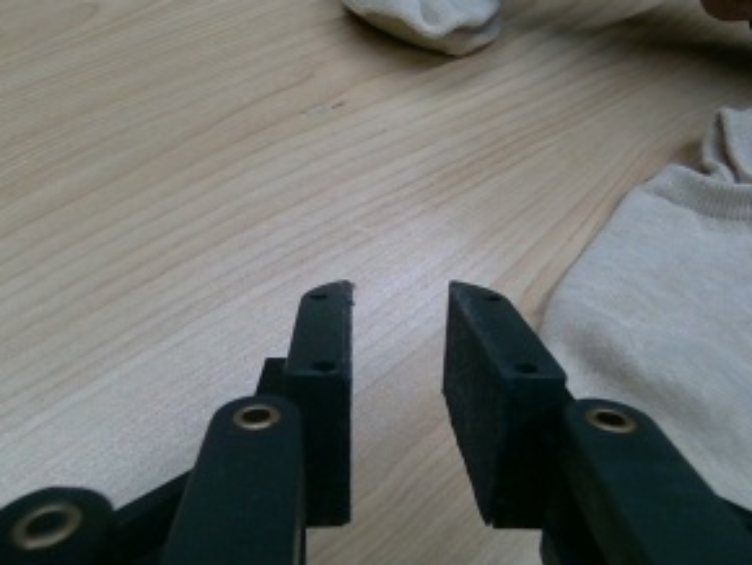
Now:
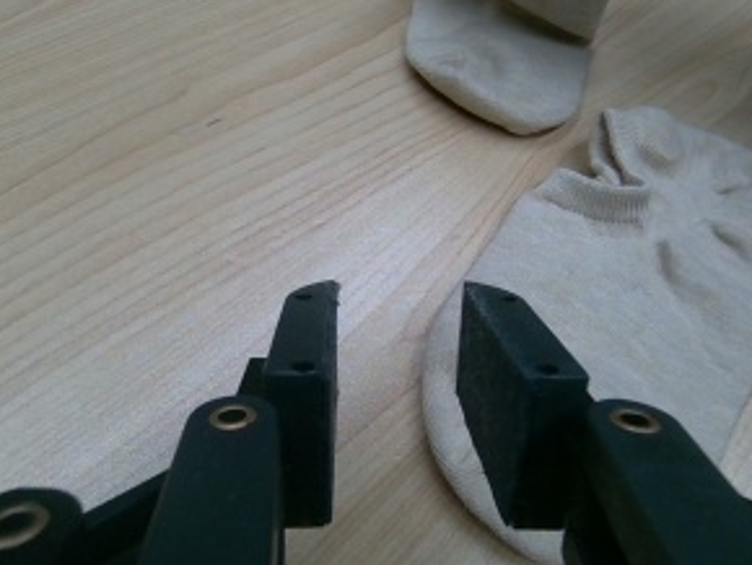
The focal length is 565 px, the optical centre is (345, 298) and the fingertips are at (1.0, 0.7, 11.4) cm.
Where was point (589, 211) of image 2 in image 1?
[701, 206]
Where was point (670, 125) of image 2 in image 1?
out of view
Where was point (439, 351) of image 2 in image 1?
[555, 324]
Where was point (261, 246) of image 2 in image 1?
[385, 219]
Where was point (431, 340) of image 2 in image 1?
[548, 314]
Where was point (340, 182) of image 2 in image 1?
[459, 166]
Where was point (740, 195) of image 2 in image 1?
out of view
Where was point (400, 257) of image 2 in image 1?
[516, 238]
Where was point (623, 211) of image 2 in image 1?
[737, 208]
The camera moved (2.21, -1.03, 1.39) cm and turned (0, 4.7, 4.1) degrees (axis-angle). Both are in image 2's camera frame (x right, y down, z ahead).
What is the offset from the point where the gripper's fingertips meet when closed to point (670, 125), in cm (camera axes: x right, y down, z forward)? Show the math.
In image 1: out of view, so can't triangulate
Estimated depth ~ 20.2 cm
Right of the camera = (x - centre x) * depth / focal length = (670 - 345) * 20.2 / 565 = 11.6 cm
Down from the camera = (y - centre y) * depth / focal length = (125 - 298) * 20.2 / 565 = -6.2 cm
Offset = (right, down, depth) - fingertips = (11.6, -6.2, 20.2) - (1.0, 0.7, 11.4) = (10.6, -6.9, 8.8) cm
If I closed now, would that point be between the fingertips? no
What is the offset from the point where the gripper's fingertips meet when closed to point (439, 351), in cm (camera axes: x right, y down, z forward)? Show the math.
In image 1: (555, 324)
Lens distortion: small
Without the rotation = (555, 324) rotated by (0, -4.7, -4.1) degrees = (505, 310)
Shift in x = 505 - 439 = 66 px
Pixels from centre = 505 - 345 = 160 px
Depth = (focal length * move right - pixels from centre * move ahead) / shift = (565 * 2.21 - 160 * 1.39) / 66 = (1248.65 - 222.4) / 66 = 1026.25 / 66 = 15.5 cm
Right of the camera = (x - centre x) * depth / focal length = (439 - 345) * 15.5 / 565 = 2.6 cm
Down from the camera = (y - centre y) * depth / focal length = (351 - 298) * 15.5 / 565 = 1.5 cm
Offset = (right, down, depth) - fingertips = (2.6, 1.5, 15.5) - (1.0, 0.7, 11.4) = (1.6, 0.8, 4.1) cm
If I closed now, would that point be between the fingertips? no
